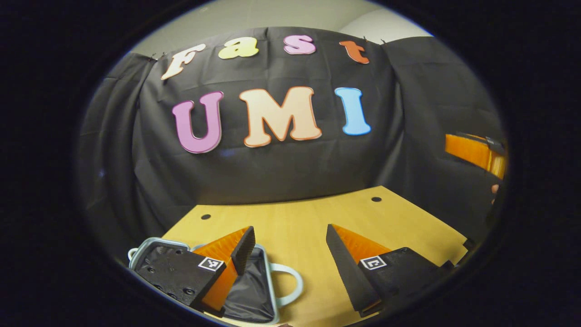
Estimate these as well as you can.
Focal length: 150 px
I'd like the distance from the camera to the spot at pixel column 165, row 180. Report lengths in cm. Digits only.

64.2

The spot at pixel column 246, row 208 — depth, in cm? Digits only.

66.9

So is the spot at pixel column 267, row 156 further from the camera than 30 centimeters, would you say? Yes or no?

yes

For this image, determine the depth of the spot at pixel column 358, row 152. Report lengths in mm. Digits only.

696

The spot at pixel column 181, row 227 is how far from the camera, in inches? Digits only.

18.7

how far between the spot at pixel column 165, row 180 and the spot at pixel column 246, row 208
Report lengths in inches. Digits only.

22.0

